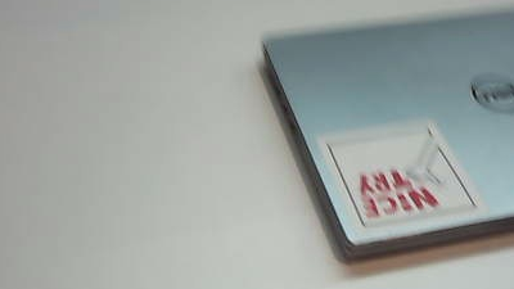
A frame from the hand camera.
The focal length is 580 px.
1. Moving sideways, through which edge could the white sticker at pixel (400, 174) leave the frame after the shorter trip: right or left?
Right.
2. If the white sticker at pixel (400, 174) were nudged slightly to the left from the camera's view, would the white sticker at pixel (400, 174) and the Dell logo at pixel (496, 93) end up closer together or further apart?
Further apart.
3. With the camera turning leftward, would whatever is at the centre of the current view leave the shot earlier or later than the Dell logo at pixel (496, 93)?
Later.
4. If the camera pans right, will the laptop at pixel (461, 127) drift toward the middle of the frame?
Yes.
